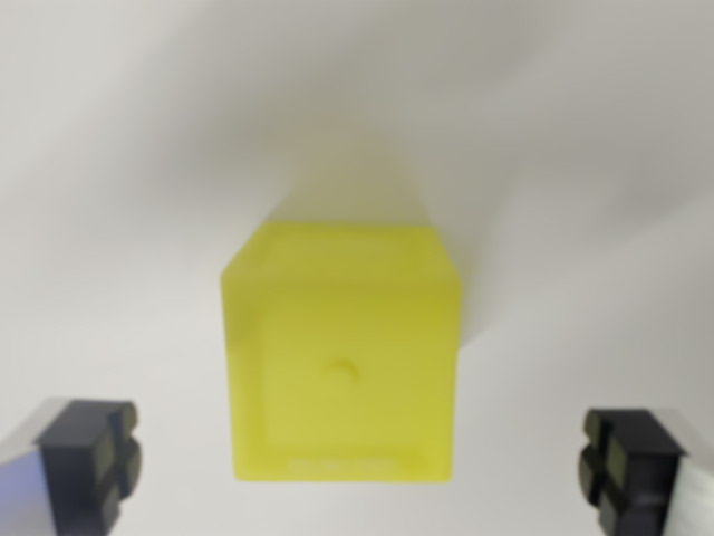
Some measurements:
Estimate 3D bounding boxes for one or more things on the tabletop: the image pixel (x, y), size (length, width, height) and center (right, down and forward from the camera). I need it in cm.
- yellow cube: [343, 340]; [5.5, 5.4, 5.3]; [-0.3, 1.9, 16.0] cm

